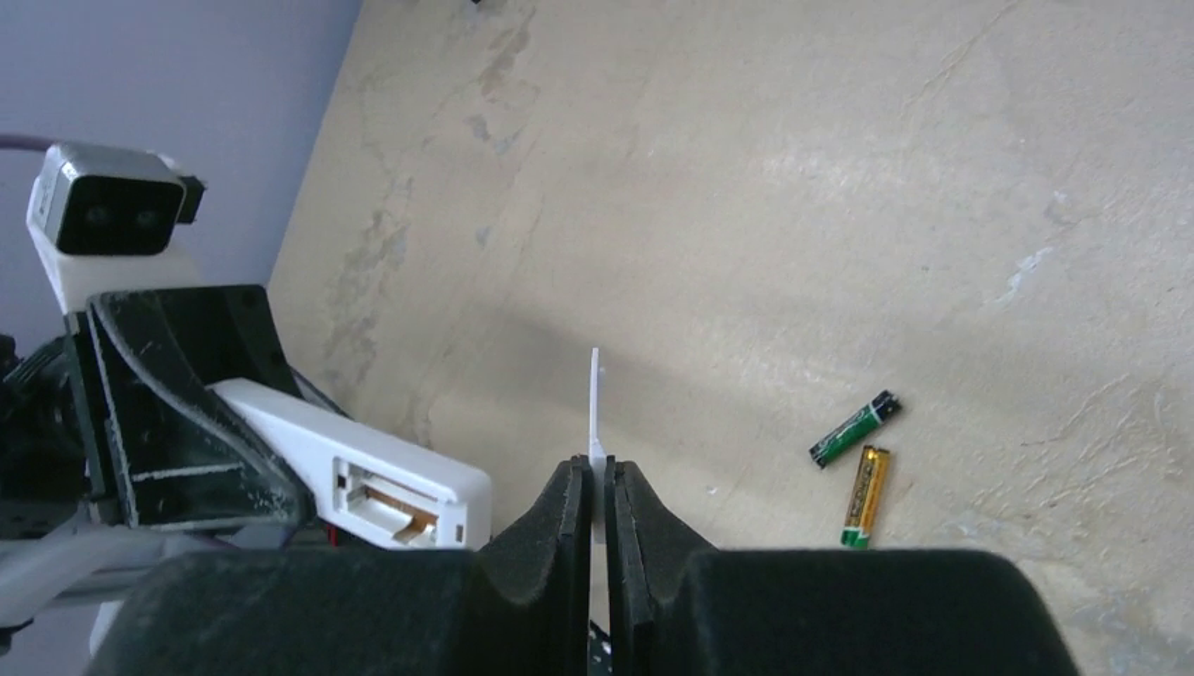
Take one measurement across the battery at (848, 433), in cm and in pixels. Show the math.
Physical size ≈ 4.3 cm
Opposite edges: (814, 461), (895, 398)
Apparent size = √((895 - 814)² + (461 - 398)²) = 103 px
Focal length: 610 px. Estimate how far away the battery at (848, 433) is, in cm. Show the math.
Distance = focal length · physical size / apparent size = 610 · 4.3 / 103 = 25.5 cm
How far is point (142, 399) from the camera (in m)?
0.25
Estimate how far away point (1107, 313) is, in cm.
21.7
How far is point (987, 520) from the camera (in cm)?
22.9
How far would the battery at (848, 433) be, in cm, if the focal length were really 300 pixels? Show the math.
Distance = focal length · physical size / apparent size = 300 · 4.3 / 103 = 12.5 cm
